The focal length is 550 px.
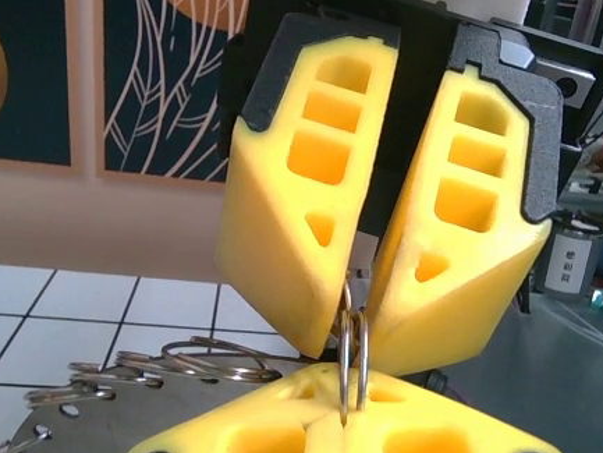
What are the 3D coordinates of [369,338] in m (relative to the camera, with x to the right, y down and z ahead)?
(0.010, 0.017, 0.084)

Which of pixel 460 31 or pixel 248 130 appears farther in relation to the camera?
pixel 460 31

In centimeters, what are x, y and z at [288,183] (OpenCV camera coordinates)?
(-0.2, -0.7, 9.1)

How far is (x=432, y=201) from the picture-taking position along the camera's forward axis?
9.4cm

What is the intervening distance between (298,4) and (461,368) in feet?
1.858

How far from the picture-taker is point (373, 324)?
0.276ft

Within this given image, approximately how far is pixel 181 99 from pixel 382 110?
0.611 metres

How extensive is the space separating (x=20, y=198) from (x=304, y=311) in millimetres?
736

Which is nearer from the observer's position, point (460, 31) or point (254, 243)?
point (254, 243)

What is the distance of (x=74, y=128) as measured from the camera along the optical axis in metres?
0.690

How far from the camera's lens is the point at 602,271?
791 millimetres

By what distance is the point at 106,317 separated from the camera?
0.632 metres

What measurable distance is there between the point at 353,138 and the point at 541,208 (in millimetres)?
36

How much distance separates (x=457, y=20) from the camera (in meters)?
0.127

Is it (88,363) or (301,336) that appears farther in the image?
(88,363)

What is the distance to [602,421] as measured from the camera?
577mm

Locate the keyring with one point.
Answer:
(21, 446)

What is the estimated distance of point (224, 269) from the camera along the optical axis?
0.107 m
